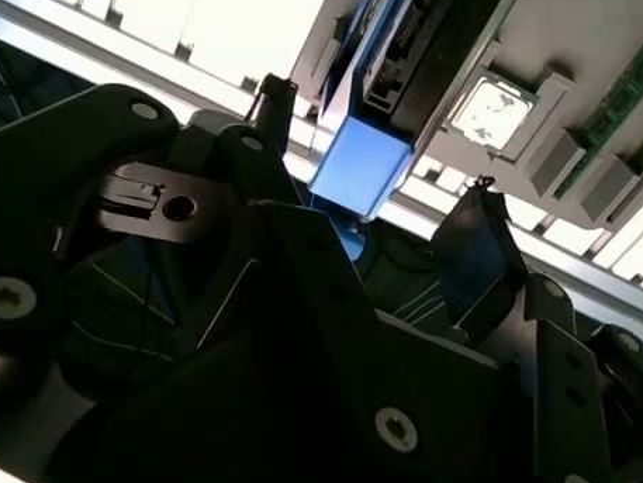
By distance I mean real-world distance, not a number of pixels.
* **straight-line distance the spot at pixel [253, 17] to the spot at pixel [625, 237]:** 10 inches
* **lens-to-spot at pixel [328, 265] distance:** 3 inches
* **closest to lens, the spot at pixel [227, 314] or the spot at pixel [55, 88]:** The spot at pixel [227, 314]
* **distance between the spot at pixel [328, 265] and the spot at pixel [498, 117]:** 9 inches
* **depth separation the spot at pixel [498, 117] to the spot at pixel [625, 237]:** 2 inches
